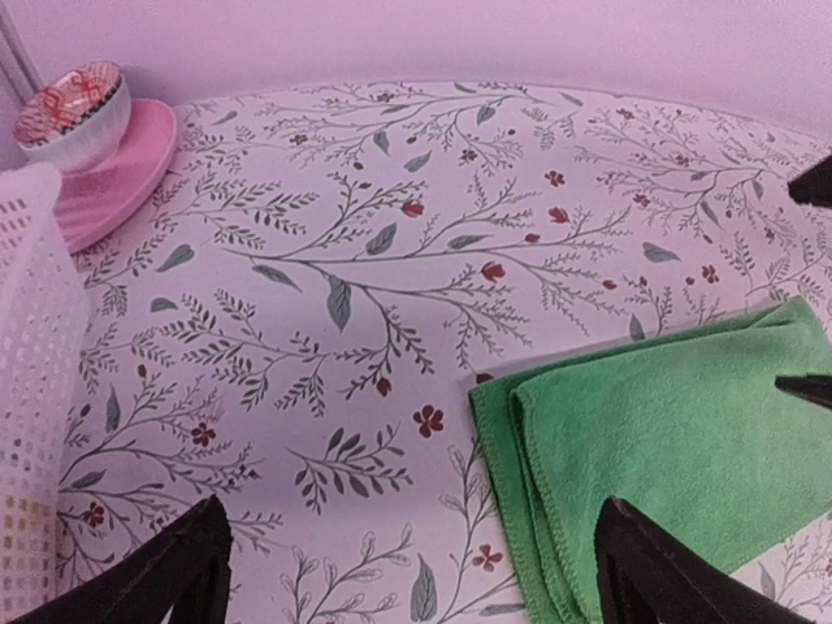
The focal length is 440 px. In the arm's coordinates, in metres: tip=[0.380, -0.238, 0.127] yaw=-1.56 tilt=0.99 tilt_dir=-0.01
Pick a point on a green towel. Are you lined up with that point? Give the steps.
Green towel: at (674, 423)
Spot straight below the gripper: (408, 539)
Gap right in the image ≈ 0.149 m
Gap up in the image ≈ 0.049 m
Image right, in the arm's axes = (cos(yaw), sin(yaw)) = (cos(-1.56), sin(-1.56)) = (0.011, -1.000)
Image up, in the arm's axes = (-sin(yaw), cos(yaw)) = (1.000, 0.011)
Move = gap right * image right + gap up * image up = 0.149 * (0.011, -1.000) + 0.049 * (1.000, 0.011) = (0.051, -0.148) m
Goal = tip + move = (0.380, -0.238) + (0.051, -0.148) = (0.431, -0.386) m
Length of the move = sqrt(0.051^2 + (-0.148)^2) = 0.157 m
Lined up (within 0.02 m)? 0.157 >= 0.02, so no
